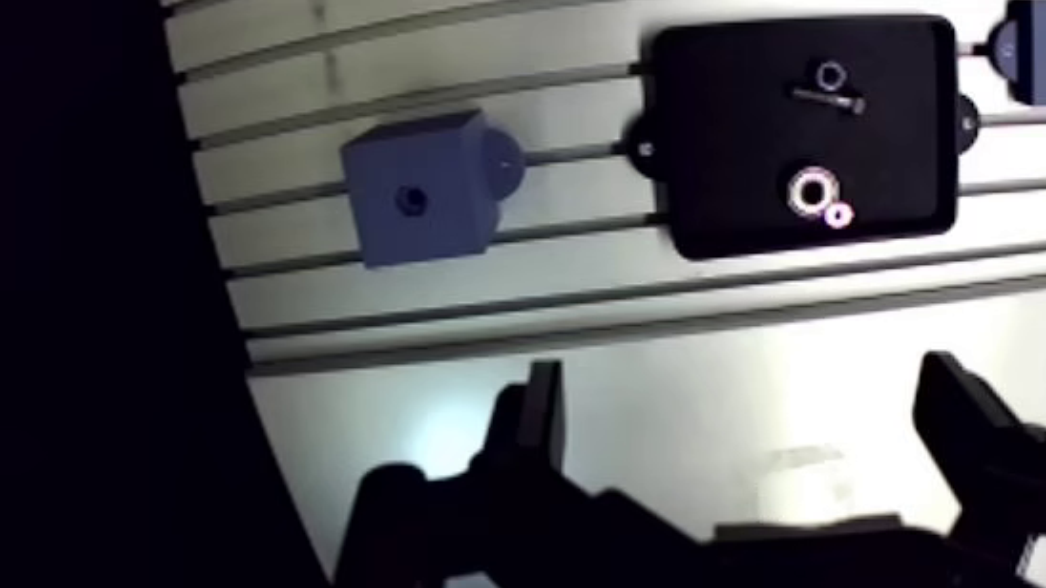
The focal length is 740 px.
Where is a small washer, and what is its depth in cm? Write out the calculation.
Pixel: (812, 178)
Endpoints: (793, 211), (831, 173)
Apparent span = sqrt((831 - 793)**2 + (211 - 173)**2) = 54 px
True span ~ 3.5 cm
Depth = focal length * true span / apparent span = 740 * 3.5 / 54 = 48.0 cm
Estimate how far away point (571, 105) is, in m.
0.453
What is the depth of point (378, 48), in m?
0.435
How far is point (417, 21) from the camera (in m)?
0.436
